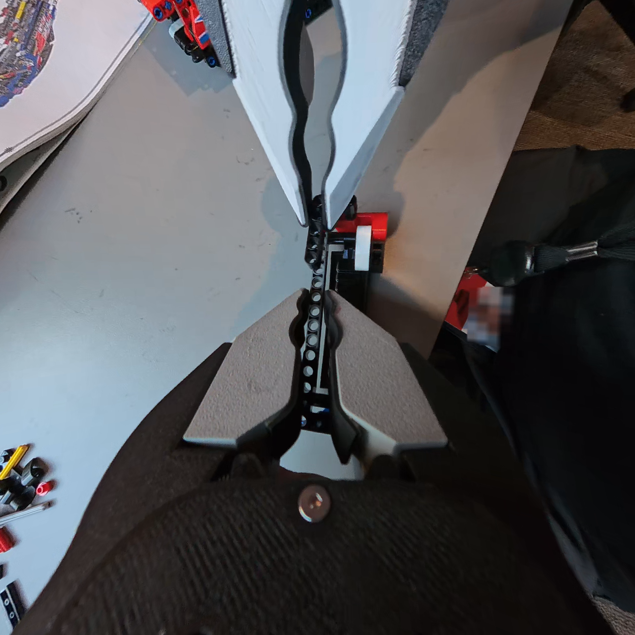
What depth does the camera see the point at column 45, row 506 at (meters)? 0.169 m.
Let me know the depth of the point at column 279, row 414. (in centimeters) 7.0 cm.
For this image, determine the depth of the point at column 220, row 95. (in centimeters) 20.5 cm.
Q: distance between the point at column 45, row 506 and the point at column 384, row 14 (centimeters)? 30.0 cm.
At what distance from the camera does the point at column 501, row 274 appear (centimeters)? 17.0 cm.
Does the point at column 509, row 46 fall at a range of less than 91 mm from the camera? No.
